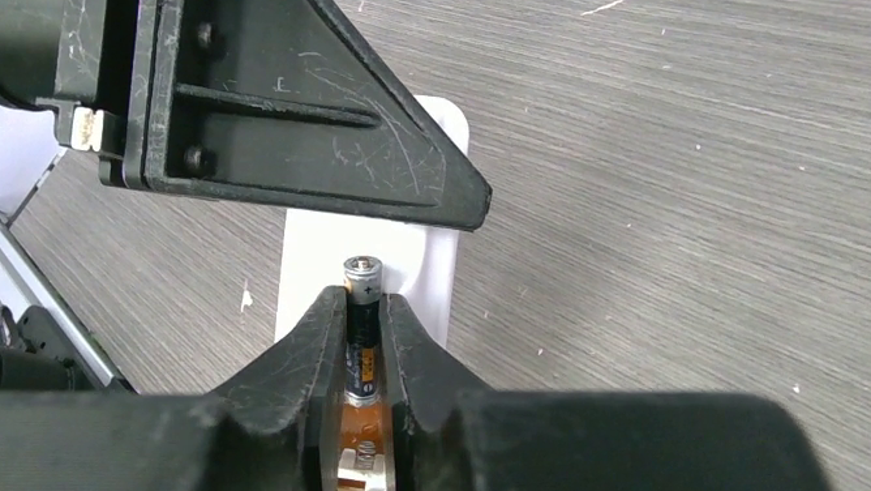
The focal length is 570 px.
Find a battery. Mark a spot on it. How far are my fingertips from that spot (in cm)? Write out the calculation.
Where the fingertips would meet: at (361, 307), depth ≈ 14.9 cm
Battery: at (360, 267), depth ≈ 14.3 cm
Ahead = object depth − fingertip depth = 14.3 − 14.9 = -0.6 cm
Right of the fingertips ≈ 0.0 cm
Down from the fingertips ≈ -1.1 cm
Distance = √(ahead² + right² + down²) = √((-0.6)² + 0.0² + (-1.1)²) = 1.3 cm
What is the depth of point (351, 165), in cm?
14.2
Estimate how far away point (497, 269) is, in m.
0.309
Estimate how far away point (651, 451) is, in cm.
3.2
